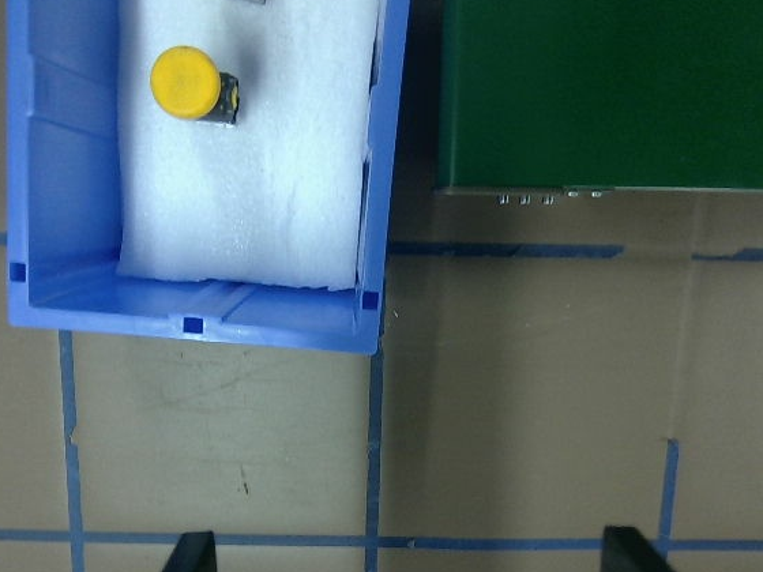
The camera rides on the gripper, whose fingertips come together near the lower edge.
Question: Depth reading at the yellow button at (185, 79)?
[1] 169 millimetres [2] 353 millimetres
Answer: [2]

Question: Which way should you move, and how far in each direction, so you point directly at the yellow button at (185, 79)?
[1] 107 millimetres right, 171 millimetres up [2] 107 millimetres left, 171 millimetres down [3] 107 millimetres left, 171 millimetres up [4] 107 millimetres right, 171 millimetres down
Answer: [3]

